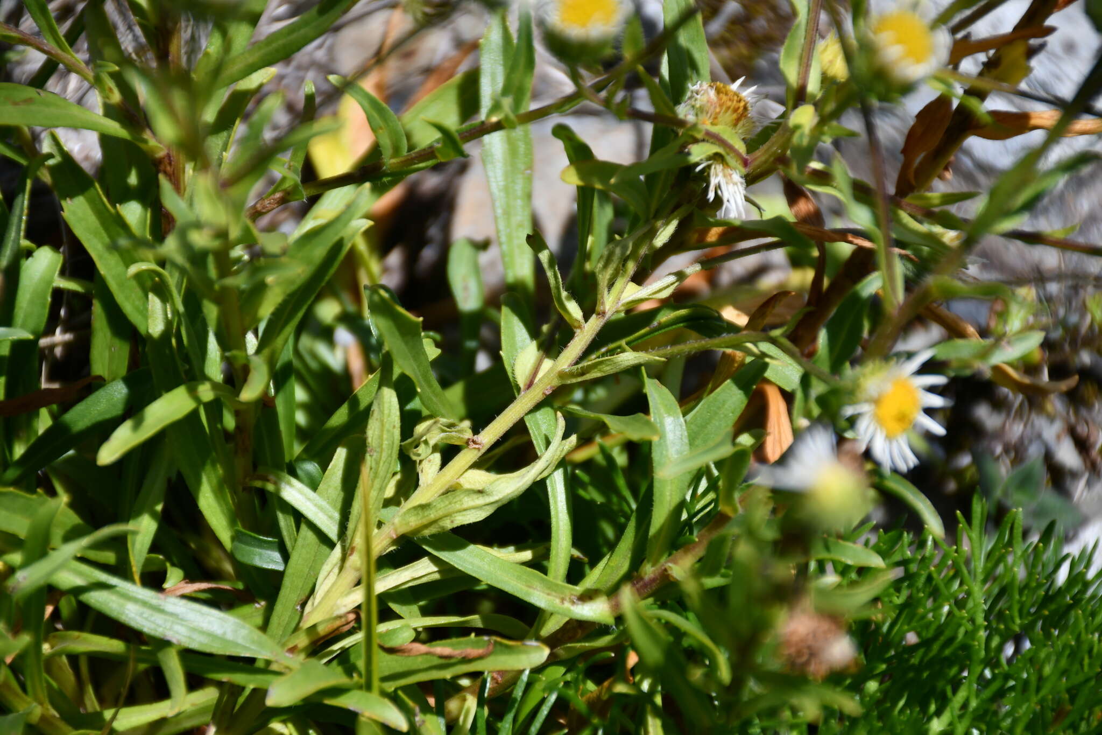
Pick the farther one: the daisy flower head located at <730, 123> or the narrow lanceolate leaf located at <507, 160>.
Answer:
The narrow lanceolate leaf
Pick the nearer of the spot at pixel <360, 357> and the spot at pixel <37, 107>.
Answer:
The spot at pixel <37, 107>
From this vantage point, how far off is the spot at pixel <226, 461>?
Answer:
Around 17.7 cm
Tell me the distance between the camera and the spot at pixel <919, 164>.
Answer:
Around 19.9 cm
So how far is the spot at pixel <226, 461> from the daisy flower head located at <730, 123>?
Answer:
Around 8.8 cm
